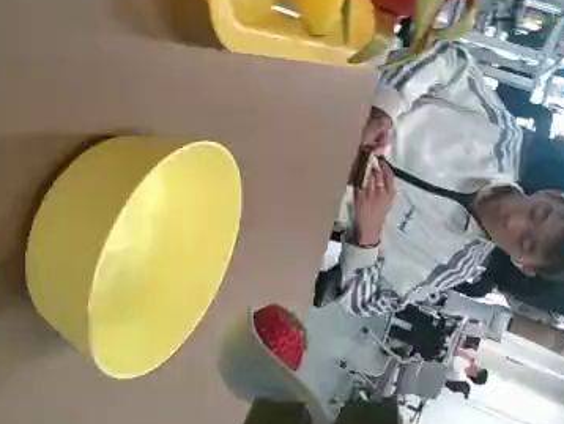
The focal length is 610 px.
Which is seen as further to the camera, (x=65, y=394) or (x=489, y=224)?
(x=489, y=224)

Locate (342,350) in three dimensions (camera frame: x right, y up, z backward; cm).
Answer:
(53.3, -120.4, -523.0)

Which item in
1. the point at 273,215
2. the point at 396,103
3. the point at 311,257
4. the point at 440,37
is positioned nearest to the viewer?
the point at 440,37

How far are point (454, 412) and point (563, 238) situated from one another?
543.1 cm

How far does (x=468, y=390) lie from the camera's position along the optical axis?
6.23m

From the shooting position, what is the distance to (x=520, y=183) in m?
1.36

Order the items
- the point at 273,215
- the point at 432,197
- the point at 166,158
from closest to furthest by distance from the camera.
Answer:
the point at 166,158, the point at 273,215, the point at 432,197

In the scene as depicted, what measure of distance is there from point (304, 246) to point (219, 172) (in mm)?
311

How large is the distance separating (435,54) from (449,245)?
418 millimetres

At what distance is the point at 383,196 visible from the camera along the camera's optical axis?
1244 millimetres

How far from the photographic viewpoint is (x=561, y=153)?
1.35m

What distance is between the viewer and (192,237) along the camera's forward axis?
0.34m

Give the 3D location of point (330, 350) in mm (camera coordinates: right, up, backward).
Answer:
(393, -1116, -4862)

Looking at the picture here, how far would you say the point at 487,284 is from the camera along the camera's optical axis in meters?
1.47

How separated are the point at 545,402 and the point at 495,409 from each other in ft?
1.80

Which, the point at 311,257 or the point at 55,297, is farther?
the point at 311,257

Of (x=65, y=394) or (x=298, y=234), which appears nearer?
(x=65, y=394)

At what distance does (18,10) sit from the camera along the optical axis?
0.769ft

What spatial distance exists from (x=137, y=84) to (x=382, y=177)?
3.145 ft

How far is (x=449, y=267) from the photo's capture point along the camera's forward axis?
136.8cm

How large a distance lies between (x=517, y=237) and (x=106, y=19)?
1.13 m

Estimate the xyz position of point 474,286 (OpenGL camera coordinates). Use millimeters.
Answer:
(482, -185, -1469)

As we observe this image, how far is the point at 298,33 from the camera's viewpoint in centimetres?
38.1
